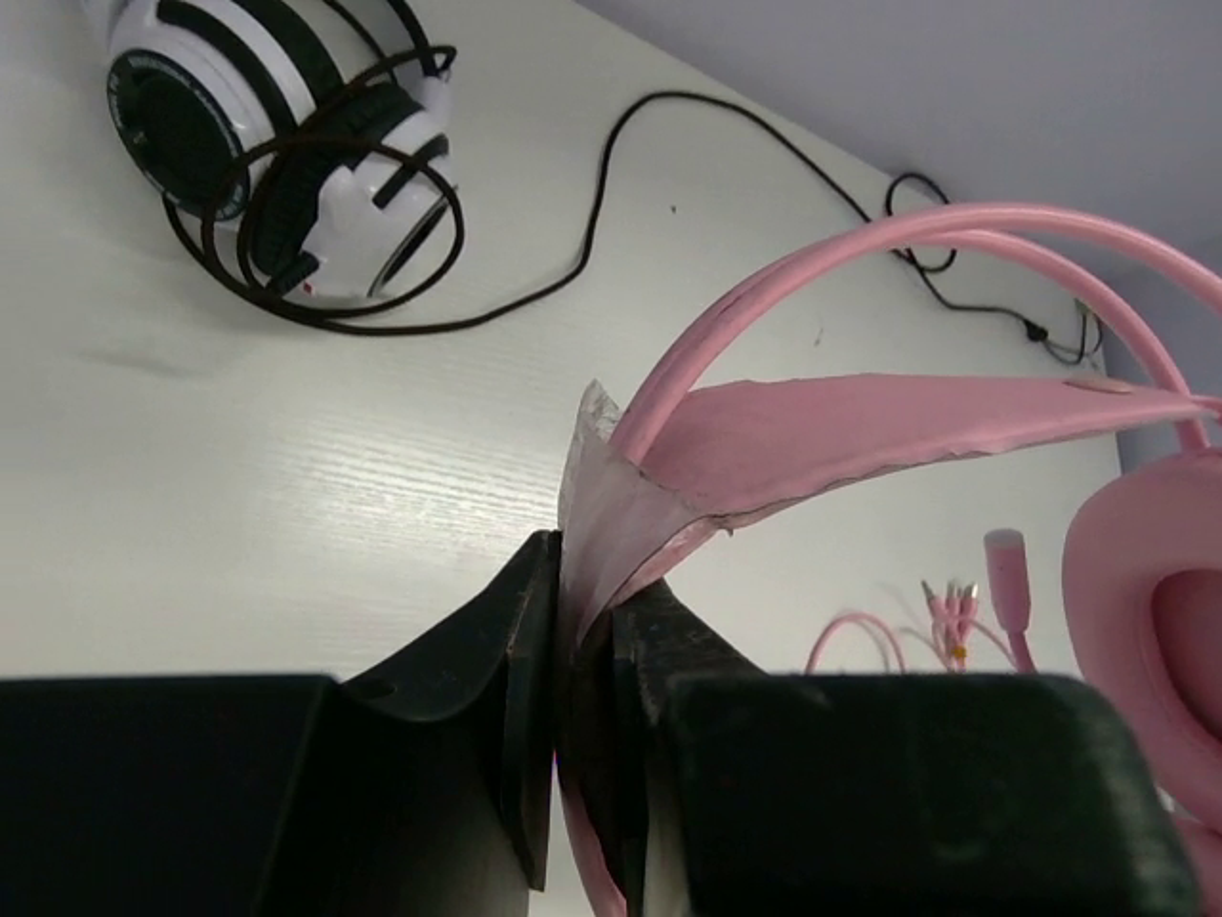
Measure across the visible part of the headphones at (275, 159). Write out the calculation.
Actual span: about 12.9 cm
Edge pixels: (132, 159), (449, 159)
Span in pixels = 449 - 132 = 317 px
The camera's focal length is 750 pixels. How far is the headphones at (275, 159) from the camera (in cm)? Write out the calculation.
Depth = focal length * actual span / span in pixels = 750 * 12.9 / 317 = 30.5 cm
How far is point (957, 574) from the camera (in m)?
0.594
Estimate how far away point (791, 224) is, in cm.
57.5
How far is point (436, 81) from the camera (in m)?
0.370
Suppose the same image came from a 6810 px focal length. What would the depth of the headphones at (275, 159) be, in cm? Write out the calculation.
Depth = focal length * actual span / span in pixels = 6810 * 12.9 / 317 = 277.1 cm
